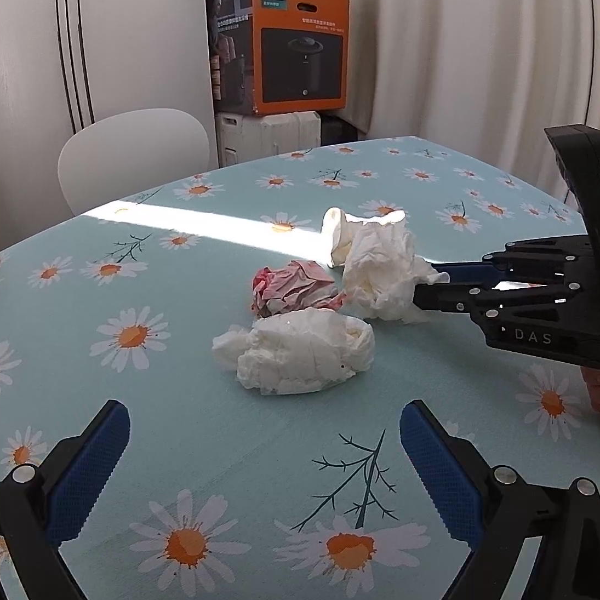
* **the larger white tissue at pixel (311, 349) breadth:** 1.7 inches
* **the larger white tissue at pixel (311, 349) span:** 3.2 inches
* **range to the larger white tissue at pixel (311, 349):** 6.6 inches
